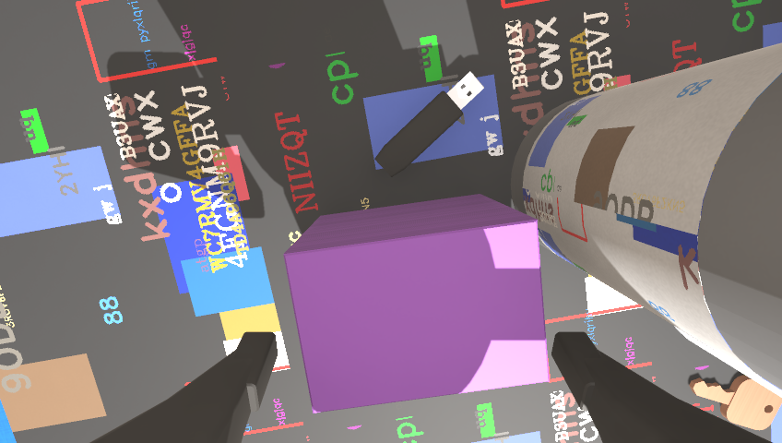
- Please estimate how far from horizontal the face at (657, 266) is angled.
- 90°.
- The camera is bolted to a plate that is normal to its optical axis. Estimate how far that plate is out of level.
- 10°.
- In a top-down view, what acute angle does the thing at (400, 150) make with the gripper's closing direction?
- 43°.
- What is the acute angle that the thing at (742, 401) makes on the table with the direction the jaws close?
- 18°.
